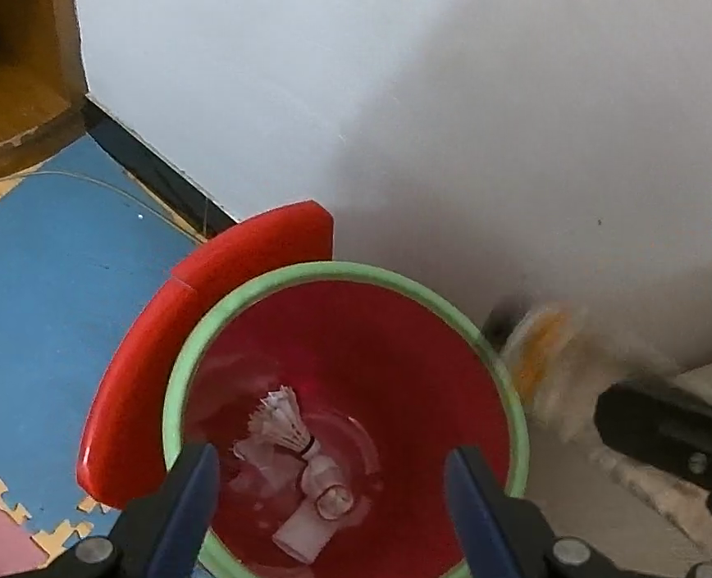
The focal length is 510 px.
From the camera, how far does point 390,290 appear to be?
15.27 inches

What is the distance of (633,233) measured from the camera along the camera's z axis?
37.6 cm

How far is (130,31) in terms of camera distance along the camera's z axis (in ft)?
1.874

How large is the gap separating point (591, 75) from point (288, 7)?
0.275m

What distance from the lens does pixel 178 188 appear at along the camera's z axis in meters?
0.803

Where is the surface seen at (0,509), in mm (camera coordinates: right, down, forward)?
(-559, 341, 598)

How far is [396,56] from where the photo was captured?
398 millimetres

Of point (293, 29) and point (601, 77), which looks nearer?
point (601, 77)

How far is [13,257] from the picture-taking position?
0.750m

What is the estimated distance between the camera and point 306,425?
0.538m

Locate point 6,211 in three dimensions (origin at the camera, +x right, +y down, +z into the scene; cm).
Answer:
(-64.1, -15.4, 77.1)

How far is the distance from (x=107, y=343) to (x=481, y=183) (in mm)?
631

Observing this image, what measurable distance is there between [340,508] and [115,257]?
58.2 centimetres

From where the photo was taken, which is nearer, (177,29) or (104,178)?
(177,29)

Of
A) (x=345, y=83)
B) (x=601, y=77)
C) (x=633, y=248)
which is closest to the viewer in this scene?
(x=601, y=77)

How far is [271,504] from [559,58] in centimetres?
48.9

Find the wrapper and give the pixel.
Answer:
(546, 353)

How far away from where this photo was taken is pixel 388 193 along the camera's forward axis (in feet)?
1.743

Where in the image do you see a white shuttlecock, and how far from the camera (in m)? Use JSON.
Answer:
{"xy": [279, 422], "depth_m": 0.520}
